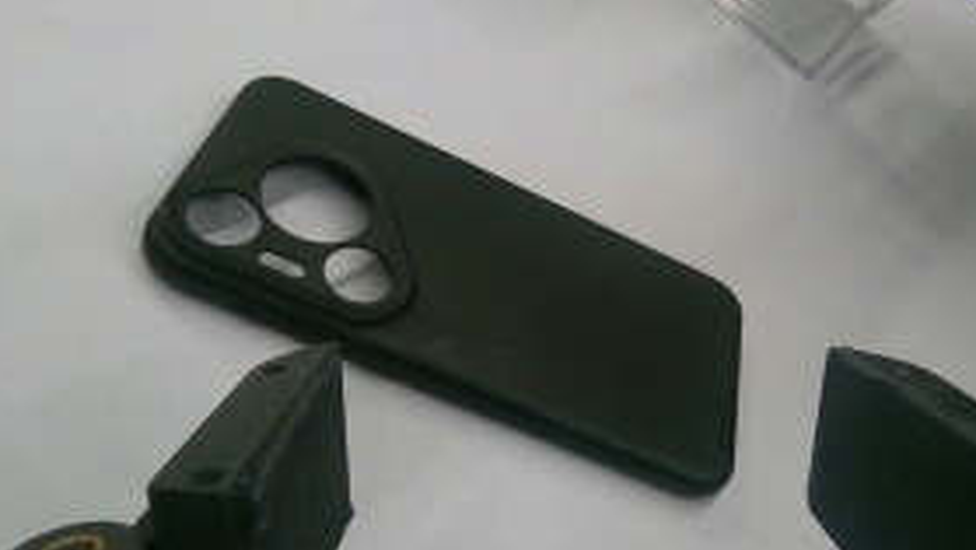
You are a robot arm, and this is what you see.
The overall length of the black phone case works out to 16.2cm.
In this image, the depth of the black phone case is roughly 20.9cm.
